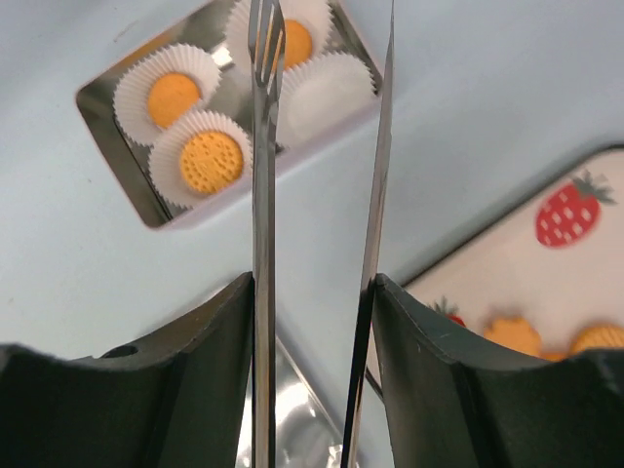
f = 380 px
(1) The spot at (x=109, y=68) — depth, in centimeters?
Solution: Roughly 25.5 cm.
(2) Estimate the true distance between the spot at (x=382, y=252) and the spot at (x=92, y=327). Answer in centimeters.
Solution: Roughly 24.8 cm.
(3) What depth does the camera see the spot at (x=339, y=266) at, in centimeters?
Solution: Roughly 29.8 cm.
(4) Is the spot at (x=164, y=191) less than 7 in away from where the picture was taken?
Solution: No.
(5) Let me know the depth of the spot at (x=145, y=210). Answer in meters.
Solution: Roughly 0.269 m.
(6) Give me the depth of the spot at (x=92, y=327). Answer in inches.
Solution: Roughly 12.4 in.
